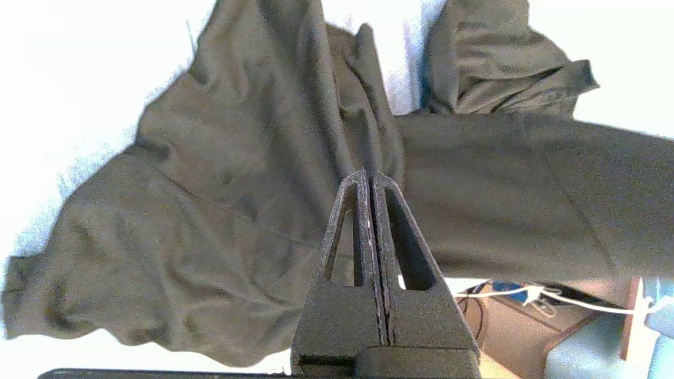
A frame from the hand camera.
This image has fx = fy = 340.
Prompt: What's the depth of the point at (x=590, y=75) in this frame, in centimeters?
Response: Approx. 37.8 centimeters.

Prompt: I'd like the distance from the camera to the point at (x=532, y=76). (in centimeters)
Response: Approx. 37.5 centimeters.

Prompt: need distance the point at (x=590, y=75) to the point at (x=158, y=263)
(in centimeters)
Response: Approx. 45.7 centimeters.

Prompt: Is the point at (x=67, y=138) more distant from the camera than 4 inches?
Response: Yes.

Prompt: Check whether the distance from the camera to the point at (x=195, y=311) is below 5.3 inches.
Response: No.

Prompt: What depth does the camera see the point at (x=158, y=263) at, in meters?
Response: Approx. 0.219 meters.

